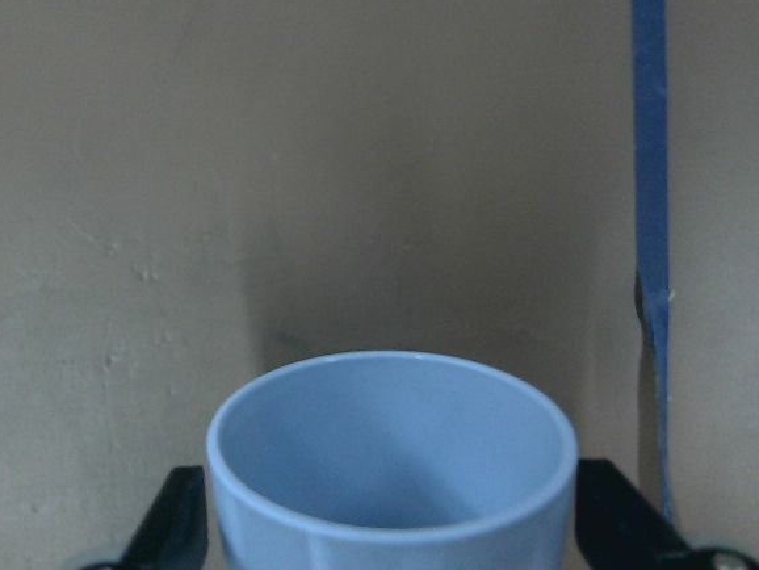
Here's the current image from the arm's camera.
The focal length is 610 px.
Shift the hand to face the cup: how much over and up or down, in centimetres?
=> Jog 0.7 cm to the left and 0.1 cm up.
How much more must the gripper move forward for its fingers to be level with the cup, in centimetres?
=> The cup: 0.9 cm.
